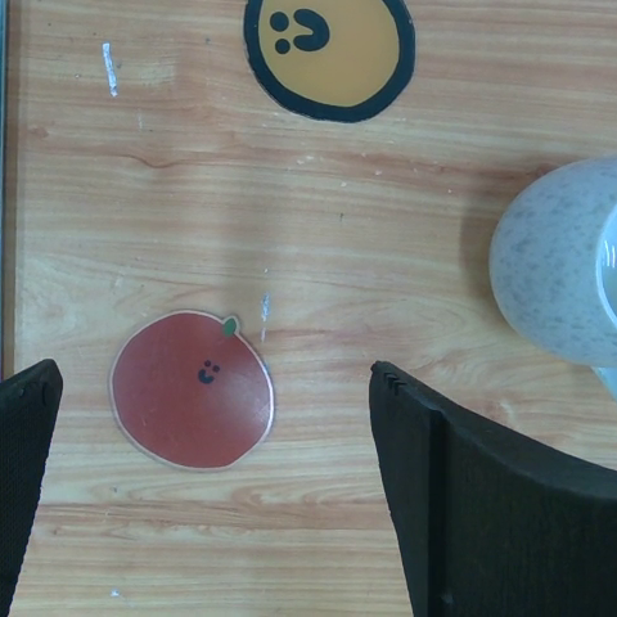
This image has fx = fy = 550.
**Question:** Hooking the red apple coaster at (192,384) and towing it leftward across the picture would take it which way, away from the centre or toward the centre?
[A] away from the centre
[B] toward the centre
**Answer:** A

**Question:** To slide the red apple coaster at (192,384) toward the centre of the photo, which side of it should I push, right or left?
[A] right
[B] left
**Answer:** B

